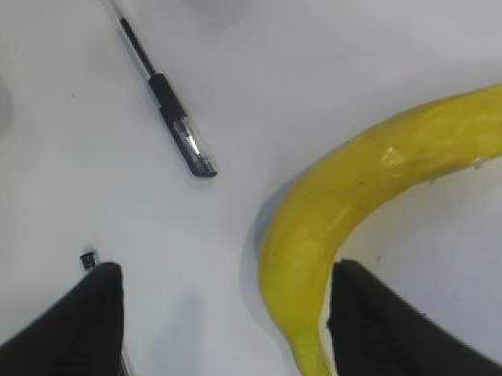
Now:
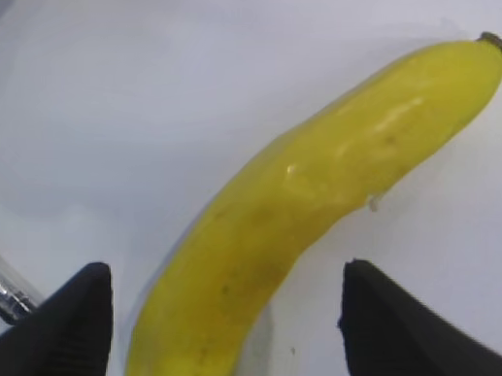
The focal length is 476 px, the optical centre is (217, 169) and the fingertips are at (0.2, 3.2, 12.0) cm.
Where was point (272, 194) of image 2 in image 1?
[412, 134]
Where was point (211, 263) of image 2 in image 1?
[357, 164]
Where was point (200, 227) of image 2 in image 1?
[353, 142]
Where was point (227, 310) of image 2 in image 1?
[358, 197]
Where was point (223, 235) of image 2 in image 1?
[370, 150]
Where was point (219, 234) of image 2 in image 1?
[367, 148]
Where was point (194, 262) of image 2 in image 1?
[345, 160]
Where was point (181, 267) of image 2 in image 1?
[334, 161]
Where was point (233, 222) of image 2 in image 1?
[379, 143]
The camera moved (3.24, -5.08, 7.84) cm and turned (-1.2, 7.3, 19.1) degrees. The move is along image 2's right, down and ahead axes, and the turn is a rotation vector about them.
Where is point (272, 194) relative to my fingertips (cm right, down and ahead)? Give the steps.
Same point in image 1: (412, 134)
Lens distortion: small
With the camera's turn undone = (412, 134) rotated by (1.2, -7.3, -19.1) degrees = (323, 76)
Disparity in y = 76 - 194 = -118 px
Pixels from centre = 76 - 169 = -93 px
Depth = (focal length × move down - pixels from centre × move ahead) / disparity = (476 × (-5.08) - (-93) × 7.84) / (-118) = (-2418.08 - (-729.12)) / (-118) = -1688.96 / (-118) = 14.3 cm
Right of the camera = (x - centre x) × depth / focal length = (272 - 217) × 14.3 / 476 = 1.7 cm
Down from the camera = (y - centre y) × depth / focal length = (194 - 169) × 14.3 / 476 = 0.8 cm
Offset = (right, down, depth) - fingertips = (1.7, 0.8, 14.3) - (0.2, 3.2, 12.0) = (1.5, -2.4, 2.3) cm
If I closed now, would that point be between the fingertips? no
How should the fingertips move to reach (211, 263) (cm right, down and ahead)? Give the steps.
Same point in image 1: (357, 164)
Lens distortion: small
With the camera's turn undone = (357, 164) rotated by (1.2, -7.3, -19.1) degrees = (284, 120)
Disparity in y = 120 - 263 = -143 px
Pixels from centre = 120 - 169 = -49 px
Depth = (focal length × move down - pixels from centre × move ahead) / disparity = (476 × (-5.08) - (-49) × 7.84) / (-143) = (-2418.08 - (-384.16)) / (-143) = -2033.92 / (-143) = 14.2 cm
Right of the camera = (x - centre x) × depth / focal length = (211 - 217) × 14.2 / 476 = -0.2 cm
Down from the camera = (y - centre y) × depth / focal length = (263 - 169) × 14.2 / 476 = 2.8 cm
Offset = (right, down, depth) - fingertips = (-0.2, 2.8, 14.2) - (0.2, 3.2, 12.0) = (-0.4, -0.4, 2.2) cm
If I closed now, would that point be between the fingertips? no
